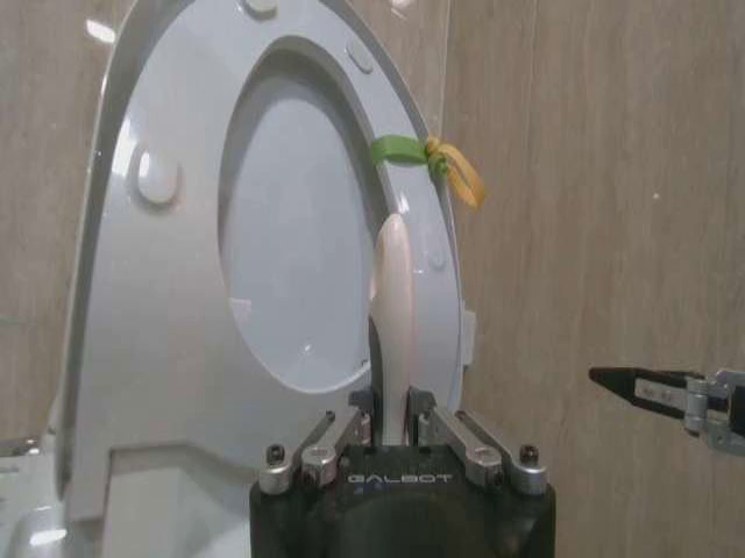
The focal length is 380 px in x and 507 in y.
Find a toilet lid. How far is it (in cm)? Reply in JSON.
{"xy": [239, 198], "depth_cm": 41.0}
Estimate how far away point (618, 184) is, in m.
0.66
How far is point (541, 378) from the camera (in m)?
0.70
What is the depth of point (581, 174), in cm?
71.5
